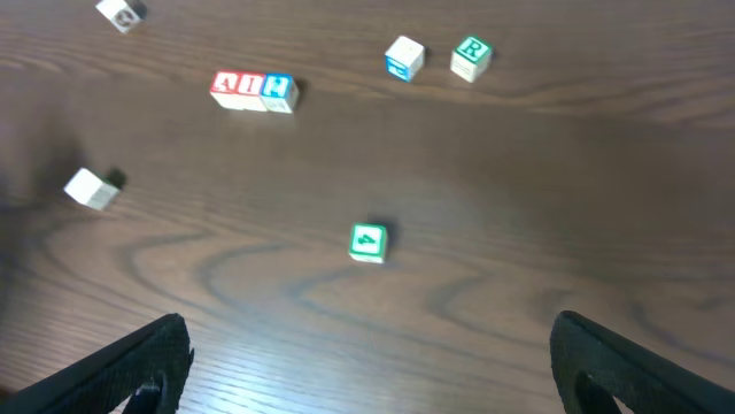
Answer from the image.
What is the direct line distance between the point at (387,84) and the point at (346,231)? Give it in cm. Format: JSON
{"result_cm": 18}
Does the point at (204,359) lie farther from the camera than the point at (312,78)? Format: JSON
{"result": false}
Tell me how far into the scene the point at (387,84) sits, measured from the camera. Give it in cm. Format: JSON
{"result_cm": 42}
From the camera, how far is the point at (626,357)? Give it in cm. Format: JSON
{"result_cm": 7}
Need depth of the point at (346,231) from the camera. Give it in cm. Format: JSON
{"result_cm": 38}
